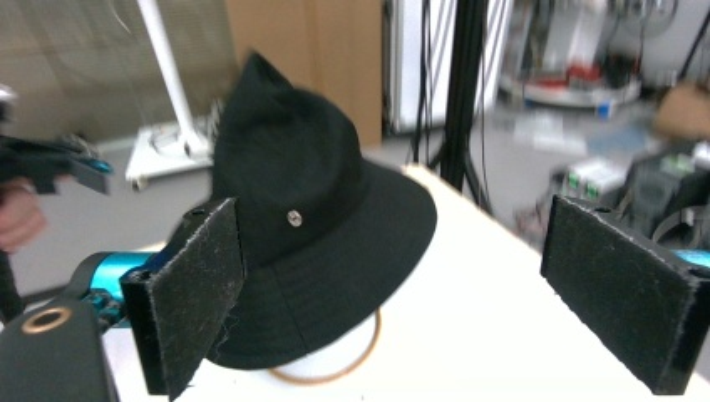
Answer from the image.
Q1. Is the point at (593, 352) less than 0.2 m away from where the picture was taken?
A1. nope

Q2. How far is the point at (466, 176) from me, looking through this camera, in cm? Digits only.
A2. 154.3

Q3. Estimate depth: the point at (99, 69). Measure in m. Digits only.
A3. 2.137

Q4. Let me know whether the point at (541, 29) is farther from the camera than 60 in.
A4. yep

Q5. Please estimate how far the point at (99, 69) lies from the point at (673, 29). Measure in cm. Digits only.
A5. 385.7

